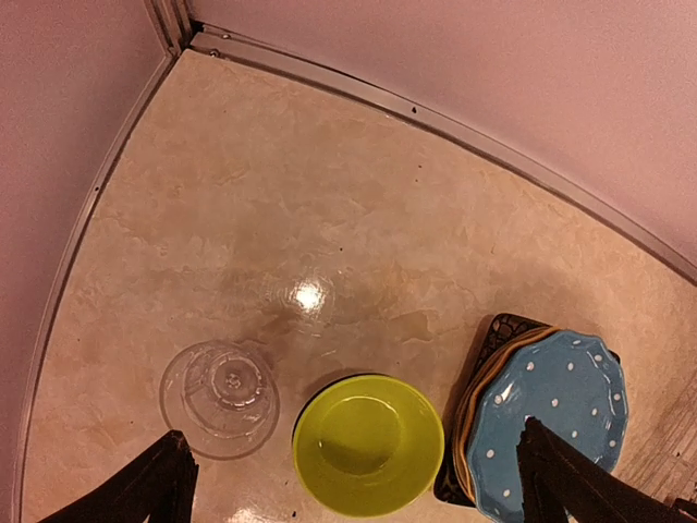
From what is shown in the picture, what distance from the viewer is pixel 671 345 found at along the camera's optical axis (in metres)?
0.399

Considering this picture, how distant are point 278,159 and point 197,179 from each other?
3.13 inches

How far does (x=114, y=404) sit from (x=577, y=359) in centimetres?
44.2

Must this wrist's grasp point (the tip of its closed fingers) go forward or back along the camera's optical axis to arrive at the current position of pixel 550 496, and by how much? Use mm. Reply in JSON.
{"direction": "back", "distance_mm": 18}

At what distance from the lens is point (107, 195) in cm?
32.5

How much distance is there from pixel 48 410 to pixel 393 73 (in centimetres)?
50.3

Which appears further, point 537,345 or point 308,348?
point 308,348

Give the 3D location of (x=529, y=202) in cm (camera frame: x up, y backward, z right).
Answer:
(6.6, -38.7, 19.7)

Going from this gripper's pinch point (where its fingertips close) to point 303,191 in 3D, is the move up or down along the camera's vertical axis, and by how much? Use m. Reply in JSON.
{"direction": "up", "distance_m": 0.117}

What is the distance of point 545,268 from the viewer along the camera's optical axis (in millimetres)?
379

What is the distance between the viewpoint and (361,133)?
369 mm

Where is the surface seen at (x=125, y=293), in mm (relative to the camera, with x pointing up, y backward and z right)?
(-29, -317, -209)

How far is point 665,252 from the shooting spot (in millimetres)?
423

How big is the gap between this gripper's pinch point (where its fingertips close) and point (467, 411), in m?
0.246

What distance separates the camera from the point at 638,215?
40.8 centimetres

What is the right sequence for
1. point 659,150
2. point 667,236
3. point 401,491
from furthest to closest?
1. point 667,236
2. point 659,150
3. point 401,491

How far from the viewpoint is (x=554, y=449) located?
0.075 m

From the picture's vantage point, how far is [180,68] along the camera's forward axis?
1.158 feet

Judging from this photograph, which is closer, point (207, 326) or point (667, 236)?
point (207, 326)

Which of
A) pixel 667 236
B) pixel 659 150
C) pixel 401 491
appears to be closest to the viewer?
pixel 401 491

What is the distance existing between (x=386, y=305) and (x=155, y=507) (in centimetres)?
28.9

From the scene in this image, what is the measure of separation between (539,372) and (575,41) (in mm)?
282

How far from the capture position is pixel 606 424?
0.312m

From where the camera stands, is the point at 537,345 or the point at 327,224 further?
the point at 327,224

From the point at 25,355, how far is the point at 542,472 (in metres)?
0.467

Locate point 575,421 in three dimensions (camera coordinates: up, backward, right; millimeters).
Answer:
(-153, -306, 218)

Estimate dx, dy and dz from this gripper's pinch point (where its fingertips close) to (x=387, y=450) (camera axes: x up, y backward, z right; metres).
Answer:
(-0.107, -0.202, 0.030)
